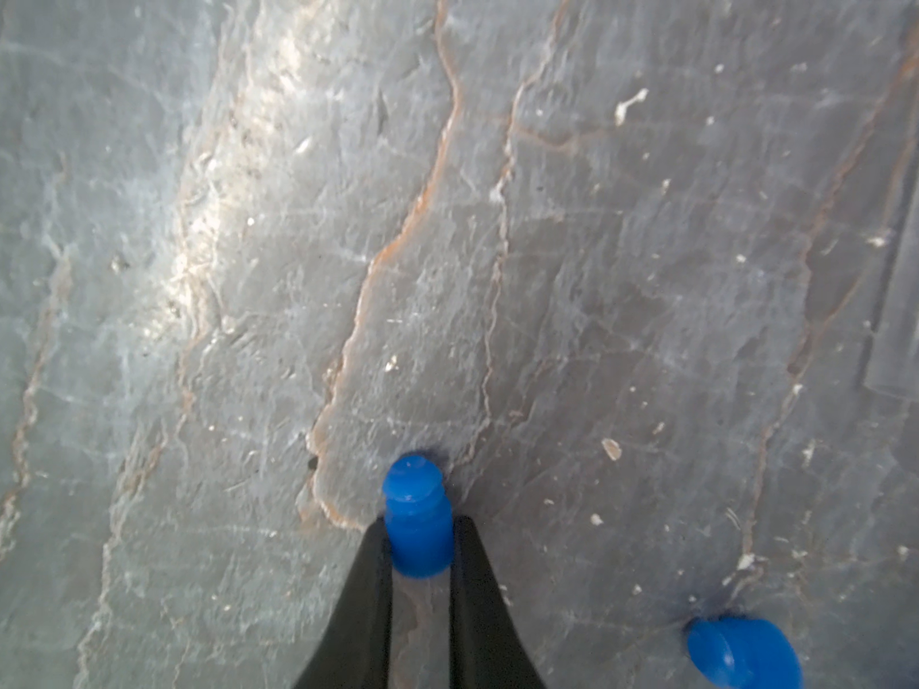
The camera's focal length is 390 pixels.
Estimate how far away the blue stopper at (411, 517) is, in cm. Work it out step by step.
Real span ≈ 1.5 cm
Opposite edges: (385, 522), (452, 511)
Apparent span = √((452 − 385)² + (522 − 511)²) = 68 px
Depth = focal length × real span / apparent span = 390 × 1.5 / 68 = 8.6 cm
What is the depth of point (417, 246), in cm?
8.5
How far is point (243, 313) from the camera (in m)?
0.086
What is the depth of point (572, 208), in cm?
8.6
